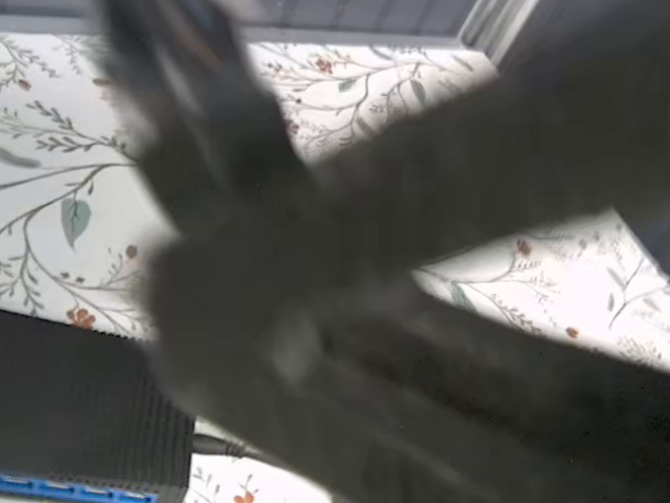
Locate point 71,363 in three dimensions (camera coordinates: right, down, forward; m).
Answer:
(-0.108, 0.045, 0.292)

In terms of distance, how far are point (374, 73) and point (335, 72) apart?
45 mm

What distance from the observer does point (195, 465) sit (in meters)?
0.312

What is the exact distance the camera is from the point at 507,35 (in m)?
0.764

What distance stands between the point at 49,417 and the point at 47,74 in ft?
0.756

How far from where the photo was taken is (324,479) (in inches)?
2.52

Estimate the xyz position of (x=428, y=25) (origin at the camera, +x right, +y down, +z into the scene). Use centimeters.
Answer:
(10.1, -21.5, 73.6)

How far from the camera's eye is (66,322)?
33.4cm

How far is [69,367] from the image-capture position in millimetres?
289

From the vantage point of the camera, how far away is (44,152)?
39.5cm

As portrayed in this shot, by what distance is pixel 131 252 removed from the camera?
37.5cm

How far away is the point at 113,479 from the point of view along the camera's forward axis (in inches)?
10.46

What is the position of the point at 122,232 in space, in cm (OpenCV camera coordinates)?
(-11.1, -0.7, 38.2)

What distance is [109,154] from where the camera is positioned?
1.355 feet
